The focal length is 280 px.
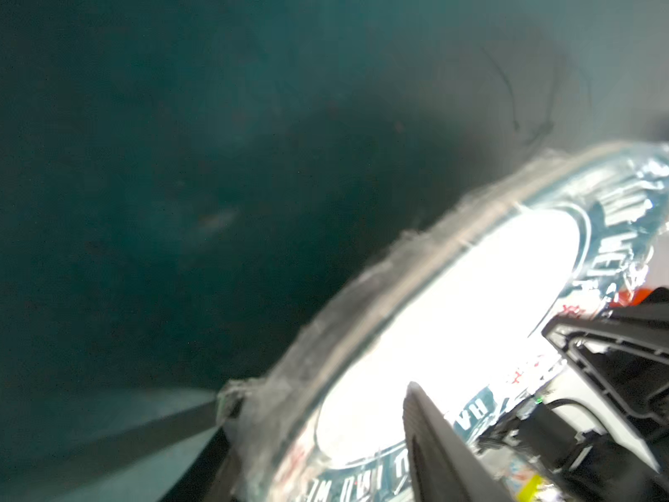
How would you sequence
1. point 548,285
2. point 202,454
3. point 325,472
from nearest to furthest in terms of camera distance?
point 202,454
point 325,472
point 548,285

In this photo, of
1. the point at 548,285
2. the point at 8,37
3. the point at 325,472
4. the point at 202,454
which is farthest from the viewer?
the point at 548,285

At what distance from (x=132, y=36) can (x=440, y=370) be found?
0.512ft

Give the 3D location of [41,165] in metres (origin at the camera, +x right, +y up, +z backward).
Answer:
(-0.045, 0.012, -0.043)

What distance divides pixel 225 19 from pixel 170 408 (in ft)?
0.291

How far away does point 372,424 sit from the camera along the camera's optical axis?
0.428 ft

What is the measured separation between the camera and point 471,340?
144mm

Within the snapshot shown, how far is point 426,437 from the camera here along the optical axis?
3.01 inches

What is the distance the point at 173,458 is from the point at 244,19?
0.362 ft

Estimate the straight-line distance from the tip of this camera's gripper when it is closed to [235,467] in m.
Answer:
0.036

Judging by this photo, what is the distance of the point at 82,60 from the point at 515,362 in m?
0.240

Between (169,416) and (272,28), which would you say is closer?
(272,28)

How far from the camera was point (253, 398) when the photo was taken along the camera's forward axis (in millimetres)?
88

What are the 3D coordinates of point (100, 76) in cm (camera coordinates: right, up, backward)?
(-3.4, 2.4, -4.1)

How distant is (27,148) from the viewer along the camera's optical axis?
0.136 feet

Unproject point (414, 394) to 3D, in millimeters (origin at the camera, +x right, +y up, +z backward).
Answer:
(25, -41, -87)

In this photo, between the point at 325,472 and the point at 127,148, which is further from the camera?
the point at 325,472

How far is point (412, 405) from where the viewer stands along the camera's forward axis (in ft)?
0.291

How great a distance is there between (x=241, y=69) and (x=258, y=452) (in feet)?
0.295

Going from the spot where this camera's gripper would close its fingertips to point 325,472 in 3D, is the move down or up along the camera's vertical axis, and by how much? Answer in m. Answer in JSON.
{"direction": "down", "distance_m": 0.045}

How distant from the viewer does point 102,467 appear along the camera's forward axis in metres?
0.077

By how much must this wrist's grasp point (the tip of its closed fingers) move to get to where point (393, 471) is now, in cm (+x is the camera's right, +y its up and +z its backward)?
(3.2, -6.5, -6.1)

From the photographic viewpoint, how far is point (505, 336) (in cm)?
16.2

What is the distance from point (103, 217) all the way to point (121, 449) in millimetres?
64

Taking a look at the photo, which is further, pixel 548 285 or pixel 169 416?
pixel 548 285

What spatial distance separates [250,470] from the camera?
8.1 centimetres

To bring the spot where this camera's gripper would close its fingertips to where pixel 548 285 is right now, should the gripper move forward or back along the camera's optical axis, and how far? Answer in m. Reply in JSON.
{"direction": "forward", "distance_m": 0.060}
